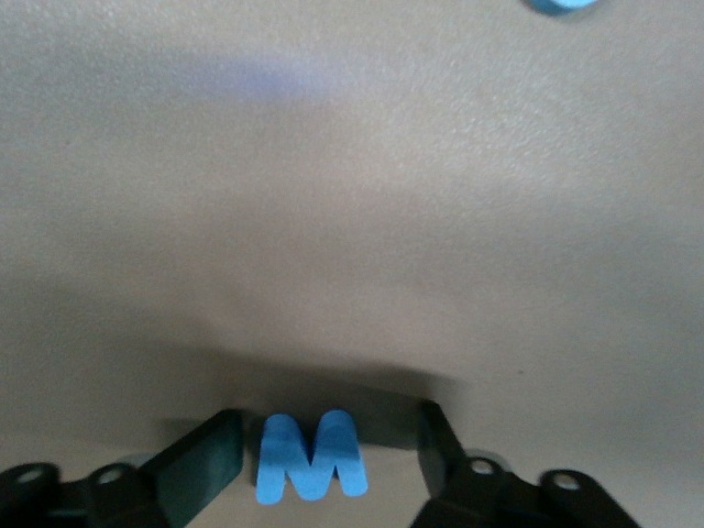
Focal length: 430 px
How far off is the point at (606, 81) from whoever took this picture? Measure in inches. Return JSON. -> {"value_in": 4.6}
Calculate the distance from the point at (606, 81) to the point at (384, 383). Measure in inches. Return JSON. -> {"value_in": 4.4}
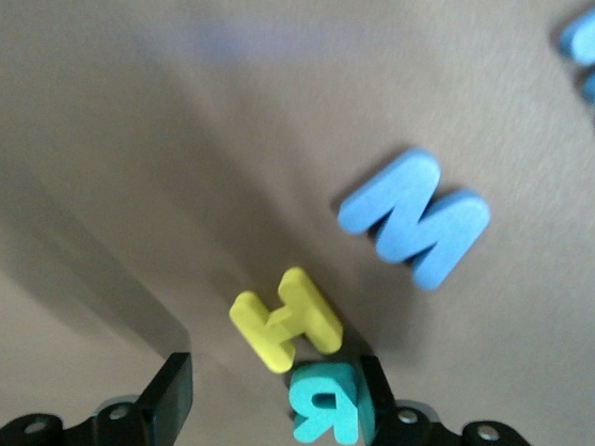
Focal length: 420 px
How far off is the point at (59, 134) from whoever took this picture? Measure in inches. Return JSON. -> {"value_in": 5.1}
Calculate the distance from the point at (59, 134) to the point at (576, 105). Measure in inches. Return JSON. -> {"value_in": 5.9}
